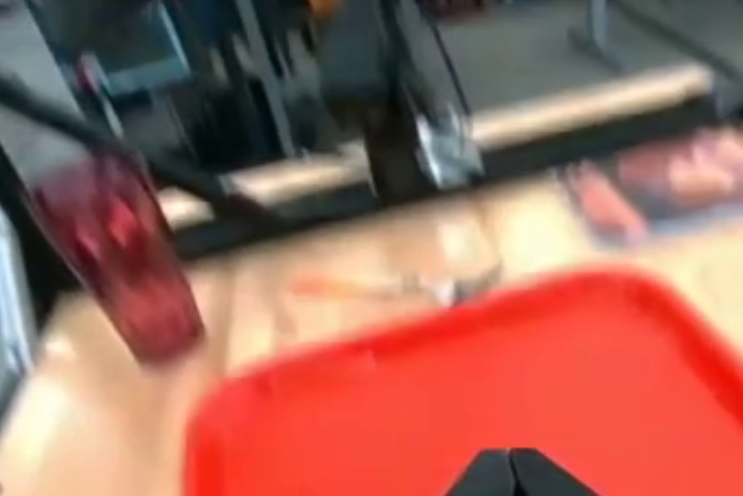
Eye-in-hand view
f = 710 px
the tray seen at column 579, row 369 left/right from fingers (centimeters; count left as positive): -8.5
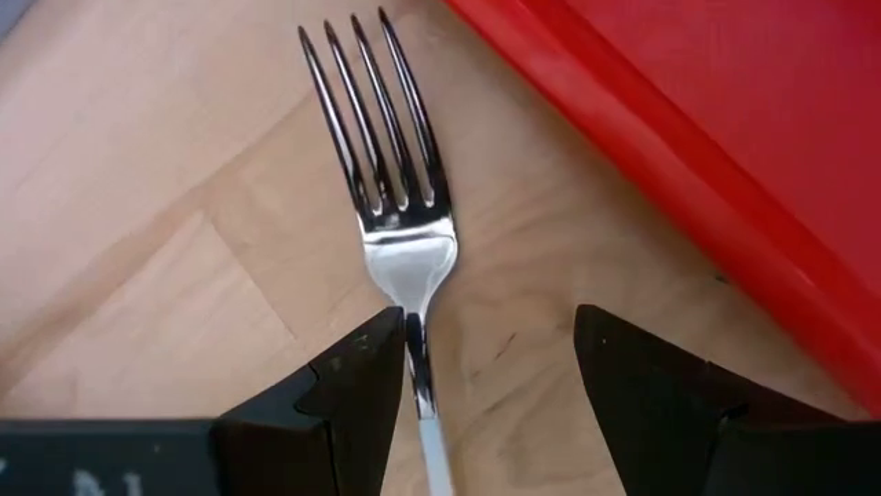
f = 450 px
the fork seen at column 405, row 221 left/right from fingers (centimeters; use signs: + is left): 2.1
